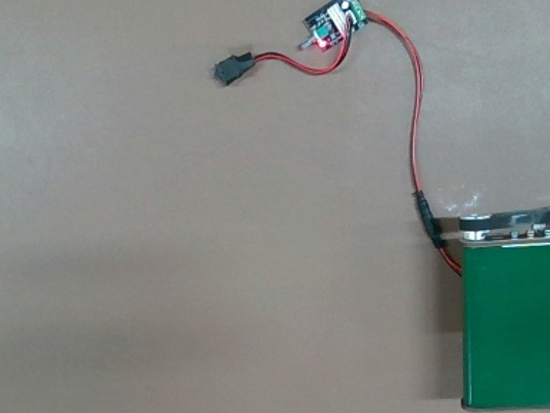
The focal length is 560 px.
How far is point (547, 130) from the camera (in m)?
0.52
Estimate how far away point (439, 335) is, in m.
0.56
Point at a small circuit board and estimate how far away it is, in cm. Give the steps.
Pixel: (329, 22)
Opposite edges: (300, 45), (361, 4)
Size in pixels = √((361 - 300)² + (45 - 4)²) = 73 px
Actual size ≈ 6.5 cm
Depth = focal length · actual size / size in pixels = 560 · 6.5 / 73 = 49.9 cm
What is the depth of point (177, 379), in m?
0.59
